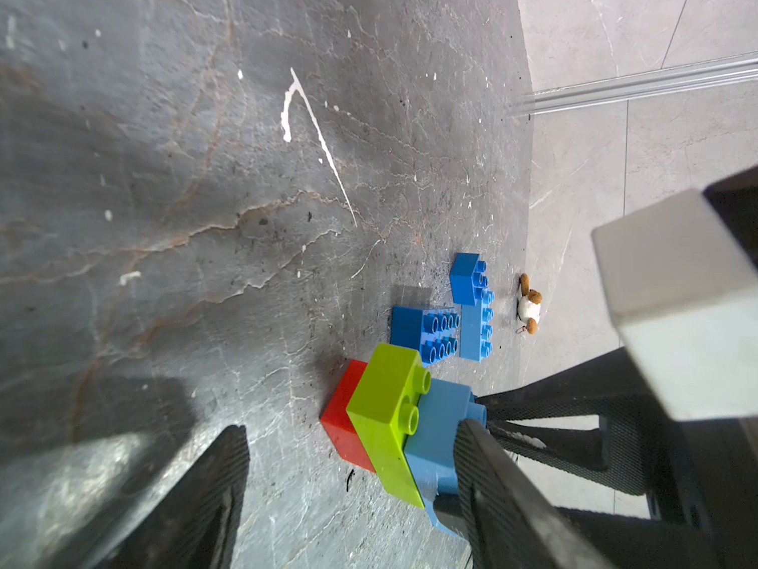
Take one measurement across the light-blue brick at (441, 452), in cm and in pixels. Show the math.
Physical size ≈ 5.9 cm
Edges: (429, 517), (454, 383)
Size in pixels = √((454 - 429)² + (517 - 383)²) = 136 px
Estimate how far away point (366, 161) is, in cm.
16.9
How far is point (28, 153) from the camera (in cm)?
6.6
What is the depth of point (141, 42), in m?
0.081
